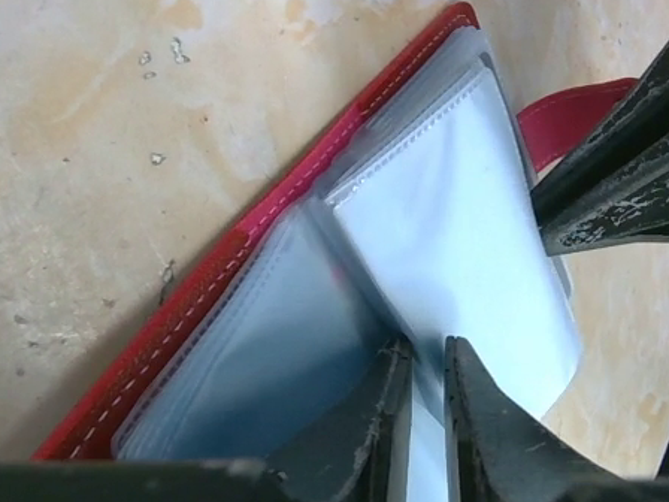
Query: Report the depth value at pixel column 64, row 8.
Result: The depth of pixel column 64, row 8 is 10.1 centimeters.
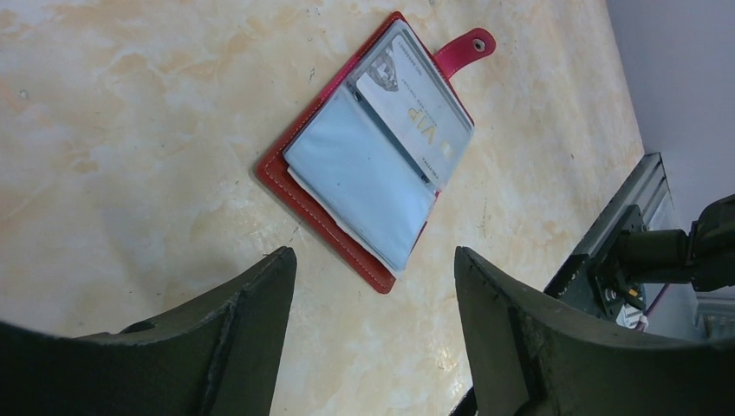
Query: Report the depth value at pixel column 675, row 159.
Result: The depth of pixel column 675, row 159 is 65.3 centimeters.
